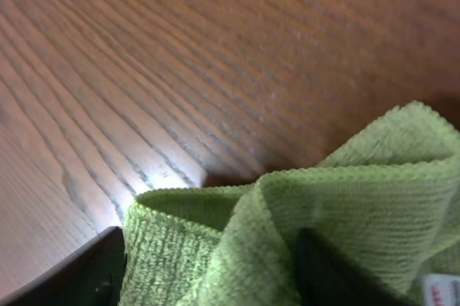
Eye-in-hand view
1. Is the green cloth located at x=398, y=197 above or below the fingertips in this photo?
The green cloth located at x=398, y=197 appears above the fingertips in the photo.
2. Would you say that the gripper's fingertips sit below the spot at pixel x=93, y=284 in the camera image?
No.
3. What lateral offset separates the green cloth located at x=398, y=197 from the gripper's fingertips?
Probably 54 mm to the right.
